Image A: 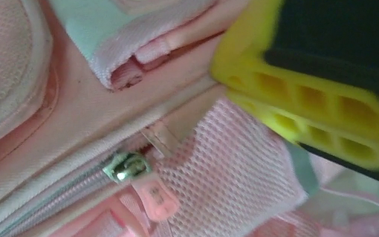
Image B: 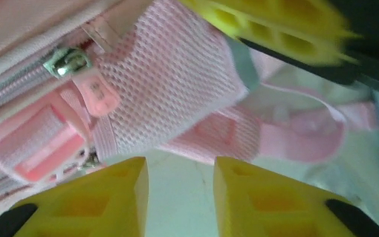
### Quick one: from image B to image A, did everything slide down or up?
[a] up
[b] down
b

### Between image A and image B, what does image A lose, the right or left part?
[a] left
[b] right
b

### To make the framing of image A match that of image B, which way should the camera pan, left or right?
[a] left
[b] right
b

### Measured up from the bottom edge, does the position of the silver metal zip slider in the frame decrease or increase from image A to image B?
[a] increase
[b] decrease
a

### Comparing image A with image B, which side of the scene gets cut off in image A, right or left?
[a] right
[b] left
a

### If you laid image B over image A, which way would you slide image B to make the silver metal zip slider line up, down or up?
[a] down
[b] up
a

